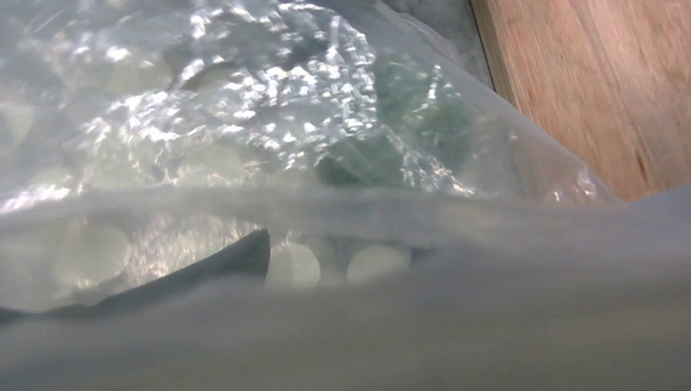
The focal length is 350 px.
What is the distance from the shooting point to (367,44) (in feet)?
0.65

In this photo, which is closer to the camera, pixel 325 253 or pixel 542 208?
pixel 325 253

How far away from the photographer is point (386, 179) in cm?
19.2

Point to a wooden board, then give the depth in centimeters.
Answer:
(587, 81), 24.0 centimeters

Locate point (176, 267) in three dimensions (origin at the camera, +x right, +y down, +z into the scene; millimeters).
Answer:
(-77, 32, 155)

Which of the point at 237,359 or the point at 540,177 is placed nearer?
the point at 237,359

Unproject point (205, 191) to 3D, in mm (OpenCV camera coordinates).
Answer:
(-68, -1, 165)

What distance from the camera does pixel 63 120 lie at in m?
0.15

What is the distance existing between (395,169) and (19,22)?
186mm

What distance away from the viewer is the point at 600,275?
0.711 feet

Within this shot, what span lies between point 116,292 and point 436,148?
174 mm

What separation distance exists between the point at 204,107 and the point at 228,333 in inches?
4.56

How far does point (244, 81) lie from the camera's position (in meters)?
0.18

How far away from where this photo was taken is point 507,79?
0.22 metres

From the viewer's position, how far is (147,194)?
157 mm

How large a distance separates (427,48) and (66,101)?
0.19 metres

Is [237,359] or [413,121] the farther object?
[413,121]

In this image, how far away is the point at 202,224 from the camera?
162mm
